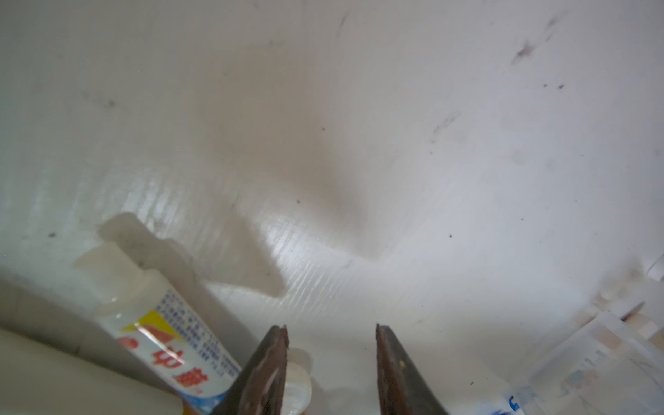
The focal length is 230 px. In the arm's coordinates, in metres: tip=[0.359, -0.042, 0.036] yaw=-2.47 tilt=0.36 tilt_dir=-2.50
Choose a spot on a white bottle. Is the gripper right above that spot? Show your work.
White bottle: pixel (144, 313)
Going straight down, the gripper lands at: (314, 294)
Offset right in the image ~ -0.056 m
Offset up in the image ~ 0.031 m, ignoring height (the point only appears below the landing spot because of the viewpoint)
Image right, in the arm's axes = (cos(yaw), sin(yaw)) = (cos(-2.47), sin(-2.47)) = (-0.783, -0.622)
Image up, in the arm's axes = (-sin(yaw), cos(yaw)) = (0.622, -0.783)
Move = offset right * image right + offset up * image up = -0.056 * (-0.783, -0.622) + 0.031 * (0.622, -0.783) = (0.063, 0.011) m
Target = tip + move = (0.359, -0.042) + (0.063, 0.011) = (0.422, -0.031) m
Distance to move = sqrt(0.063**2 + 0.011**2) = 0.064 m
Lined up (within 0.02 m)? 0.064 >= 0.02, so no
